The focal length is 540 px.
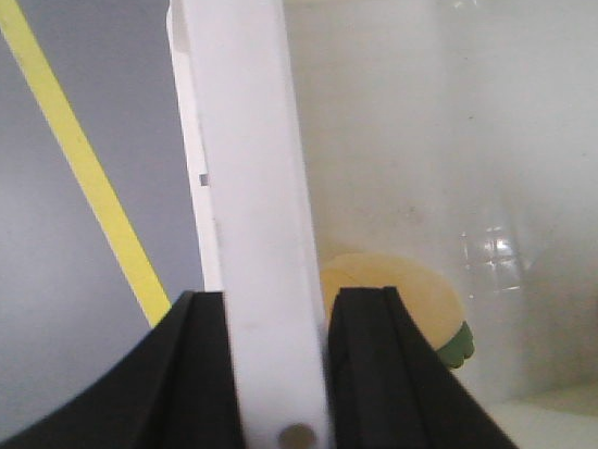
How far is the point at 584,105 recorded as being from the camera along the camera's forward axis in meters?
0.370

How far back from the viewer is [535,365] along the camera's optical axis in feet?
1.130

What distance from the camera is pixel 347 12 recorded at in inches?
13.86

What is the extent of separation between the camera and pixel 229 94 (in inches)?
3.53

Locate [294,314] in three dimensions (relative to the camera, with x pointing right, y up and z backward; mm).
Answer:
(-1, -15, -89)

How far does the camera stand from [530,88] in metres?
0.363

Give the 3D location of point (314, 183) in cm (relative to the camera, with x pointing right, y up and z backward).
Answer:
(1.0, 2.6, -33.8)

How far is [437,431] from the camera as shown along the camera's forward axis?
0.073 meters

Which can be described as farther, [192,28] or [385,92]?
[385,92]

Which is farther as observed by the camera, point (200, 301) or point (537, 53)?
point (537, 53)

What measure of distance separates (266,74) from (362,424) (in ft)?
0.185

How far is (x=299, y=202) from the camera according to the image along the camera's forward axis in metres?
0.091

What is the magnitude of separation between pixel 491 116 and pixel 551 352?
155 mm

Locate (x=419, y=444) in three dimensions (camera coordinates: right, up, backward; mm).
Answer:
(15, -28, -71)

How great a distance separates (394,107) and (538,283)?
0.483 ft

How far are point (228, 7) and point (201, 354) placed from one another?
0.193 ft

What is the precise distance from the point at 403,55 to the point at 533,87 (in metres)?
0.091

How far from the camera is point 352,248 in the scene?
0.332m

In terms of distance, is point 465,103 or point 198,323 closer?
point 198,323

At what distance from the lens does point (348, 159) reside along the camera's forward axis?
13.50 inches

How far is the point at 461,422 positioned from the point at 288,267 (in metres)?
0.034
